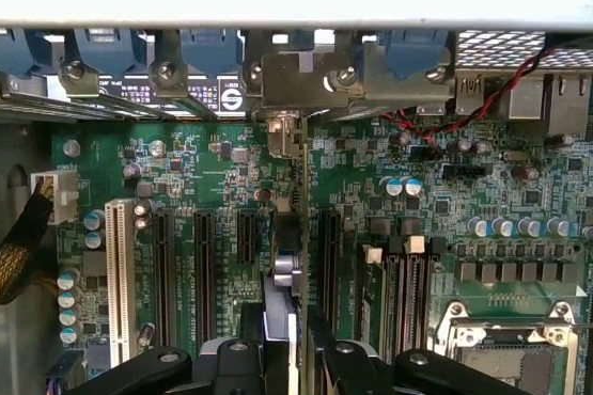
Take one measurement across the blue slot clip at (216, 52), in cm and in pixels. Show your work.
Real size ≈ 1.2 cm
Edges: (182, 52), (242, 52)
Apparent size = 242 - 182 = 60 px
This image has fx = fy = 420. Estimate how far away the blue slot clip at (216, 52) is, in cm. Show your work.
Distance = focal length * real size / apparent size = 420 * 1.2 / 60 = 8.4 cm
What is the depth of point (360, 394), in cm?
8.2
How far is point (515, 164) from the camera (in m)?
0.21
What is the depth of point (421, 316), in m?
0.21
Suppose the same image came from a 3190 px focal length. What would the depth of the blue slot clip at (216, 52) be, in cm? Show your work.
Distance = focal length * real size / apparent size = 3190 * 1.2 / 60 = 63.8 cm
